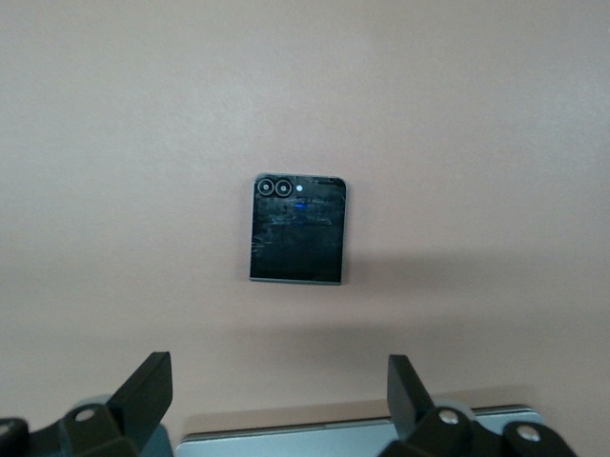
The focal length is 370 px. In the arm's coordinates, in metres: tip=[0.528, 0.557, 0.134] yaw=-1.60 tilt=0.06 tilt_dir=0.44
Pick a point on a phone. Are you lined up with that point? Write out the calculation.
Phone: at (299, 209)
Going straight down, the gripper lands at: (297, 292)
Offset right in the picture ≈ 0.003 m
Offset up in the picture ≈ 0.068 m
Picture right, in the arm's axes = (cos(yaw), sin(yaw)) = (cos(-1.60), sin(-1.60)) = (-0.029, -1.000)
Picture up, in the arm's axes = (-sin(yaw), cos(yaw)) = (1.000, -0.029)
Move = offset right * picture right + offset up * picture up = 0.003 * (-0.029, -1.000) + 0.068 * (1.000, -0.029) = (0.068, -0.005) m
Goal = tip + move = (0.528, 0.557) + (0.068, -0.005) = (0.596, 0.552) m
Length of the move = sqrt(0.068^2 + (-0.005)^2) = 0.068 m
Lined up (within 0.02 m)? 0.068 >= 0.02, so no
